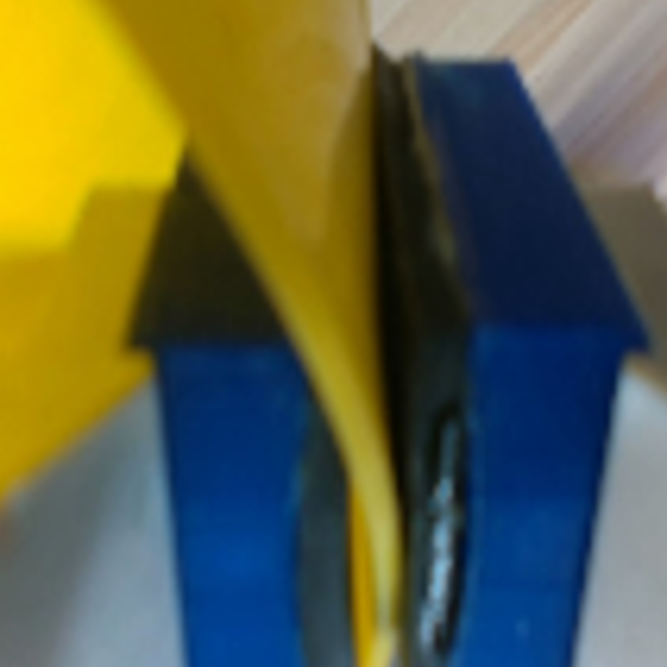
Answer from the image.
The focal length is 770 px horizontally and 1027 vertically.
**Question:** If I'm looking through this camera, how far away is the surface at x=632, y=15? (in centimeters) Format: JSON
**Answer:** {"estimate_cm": 60.9}

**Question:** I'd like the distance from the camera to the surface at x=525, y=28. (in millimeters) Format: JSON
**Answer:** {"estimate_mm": 594}

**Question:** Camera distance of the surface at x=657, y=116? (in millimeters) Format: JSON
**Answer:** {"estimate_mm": 656}

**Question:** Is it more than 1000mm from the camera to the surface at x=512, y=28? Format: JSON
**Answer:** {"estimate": false}

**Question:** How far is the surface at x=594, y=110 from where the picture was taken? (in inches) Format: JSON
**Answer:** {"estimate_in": 25.2}

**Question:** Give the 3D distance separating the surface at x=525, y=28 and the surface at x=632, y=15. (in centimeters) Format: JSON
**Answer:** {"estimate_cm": 8.8}

